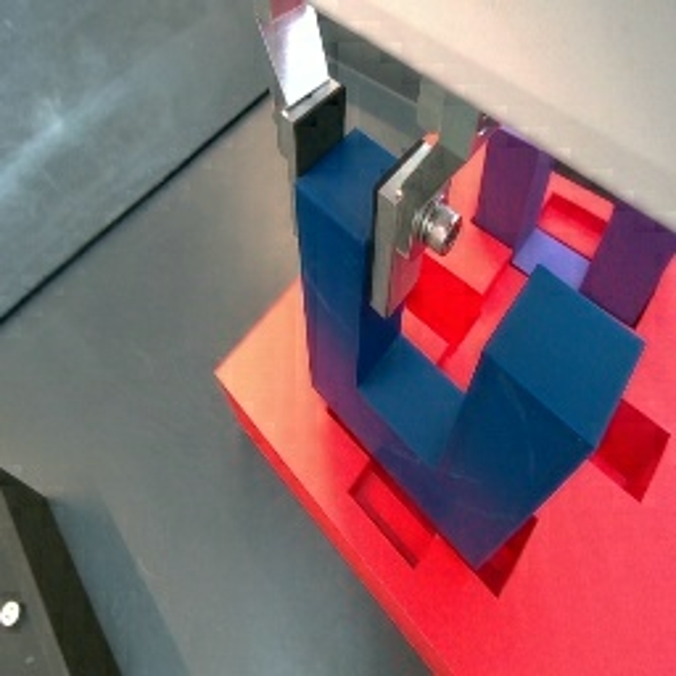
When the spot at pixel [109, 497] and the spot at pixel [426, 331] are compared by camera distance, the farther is the spot at pixel [109, 497].
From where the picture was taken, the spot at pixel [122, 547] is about 25.7 centimetres away.
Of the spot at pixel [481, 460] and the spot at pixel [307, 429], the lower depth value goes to the spot at pixel [481, 460].
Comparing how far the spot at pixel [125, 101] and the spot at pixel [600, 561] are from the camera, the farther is the spot at pixel [125, 101].
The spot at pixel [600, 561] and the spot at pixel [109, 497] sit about 28.1 centimetres from each other.
